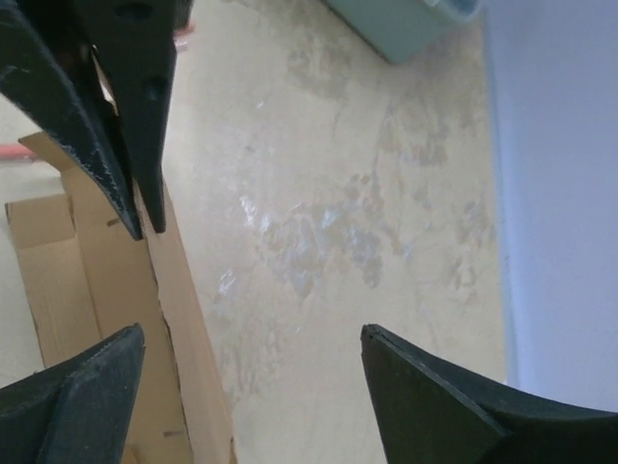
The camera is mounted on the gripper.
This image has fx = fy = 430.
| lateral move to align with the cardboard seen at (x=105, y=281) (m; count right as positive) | -0.124 |
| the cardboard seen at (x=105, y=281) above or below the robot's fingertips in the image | above |
